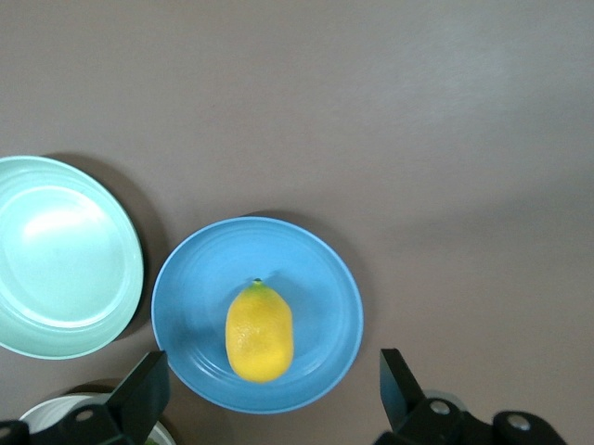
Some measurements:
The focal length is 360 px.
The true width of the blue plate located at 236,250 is 0.193 m.
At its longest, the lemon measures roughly 0.086 m.
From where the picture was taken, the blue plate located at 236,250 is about 0.335 m away.
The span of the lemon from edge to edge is 0.056 m.
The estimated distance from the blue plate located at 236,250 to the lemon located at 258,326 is 0.076 m.
